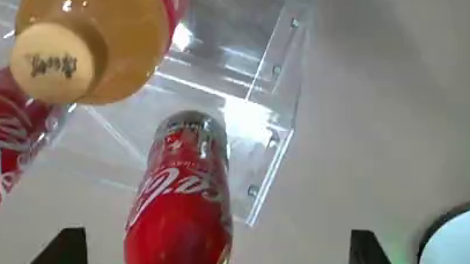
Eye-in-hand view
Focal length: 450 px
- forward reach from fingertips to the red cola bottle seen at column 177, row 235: 32 millimetres.
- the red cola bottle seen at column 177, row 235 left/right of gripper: Left.
